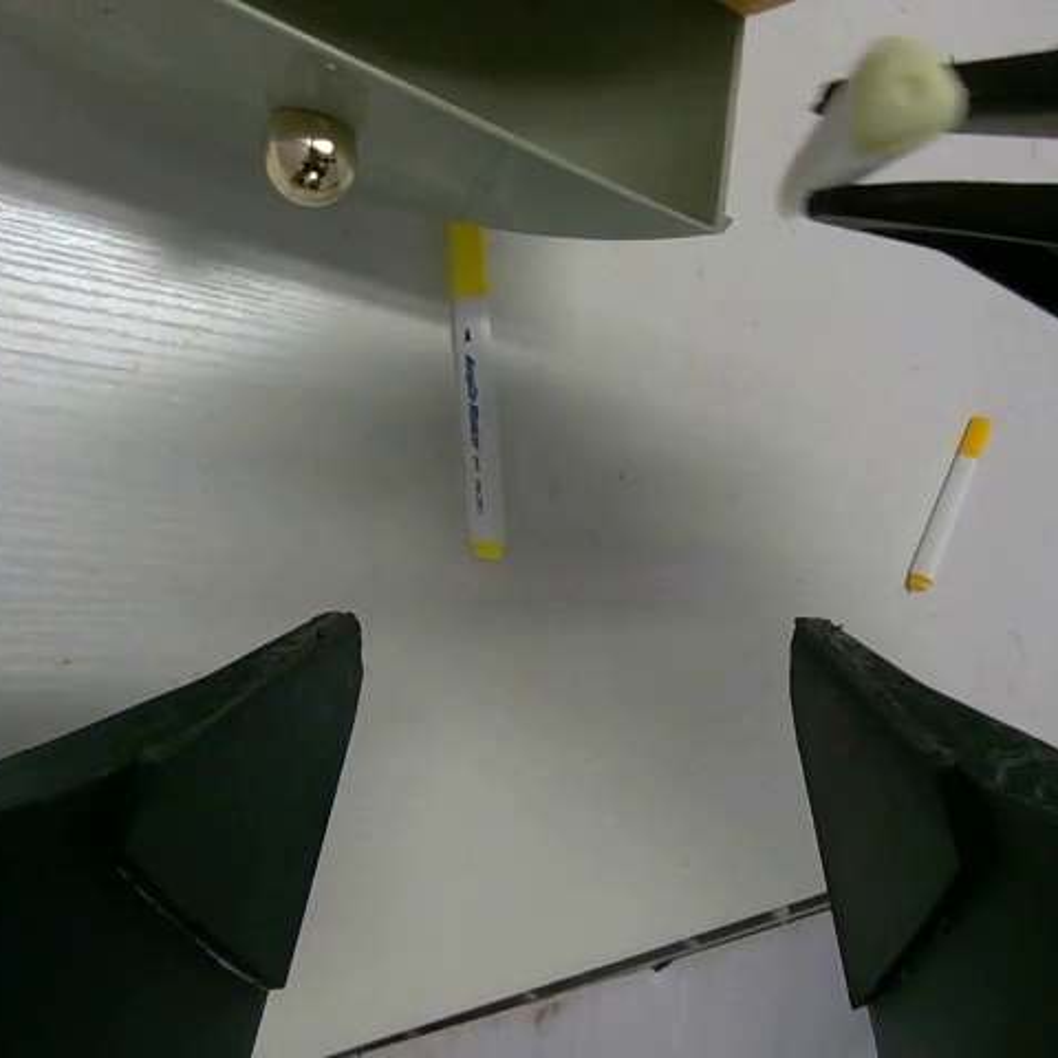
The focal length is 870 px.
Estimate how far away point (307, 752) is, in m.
0.12
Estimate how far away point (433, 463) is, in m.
0.30
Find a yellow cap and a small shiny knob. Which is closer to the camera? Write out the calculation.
Yellow cap: at (979, 428), depth ≈ 54.0 cm
Small shiny knob: at (307, 153), depth ≈ 20.1 cm
Depths: 20.1 < 54.0
Answer: small shiny knob
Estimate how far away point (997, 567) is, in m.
0.58
